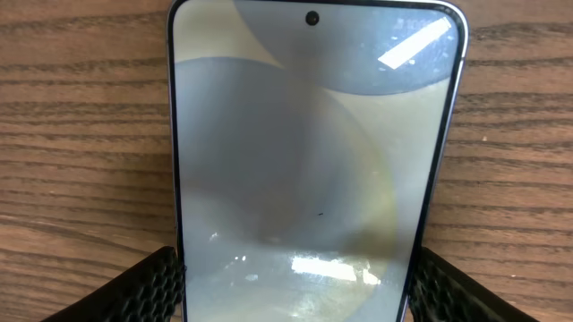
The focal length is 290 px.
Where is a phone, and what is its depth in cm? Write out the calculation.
Pixel: (313, 81)
Endpoints: (174, 161), (439, 161)
Apparent size = 439 - 174 = 265 px
Actual size ≈ 7.7 cm
Distance = focal length · actual size / apparent size = 290 · 7.7 / 265 = 8.4 cm
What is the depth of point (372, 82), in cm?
7.6
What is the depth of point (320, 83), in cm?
7.7
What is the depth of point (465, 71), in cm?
8.3
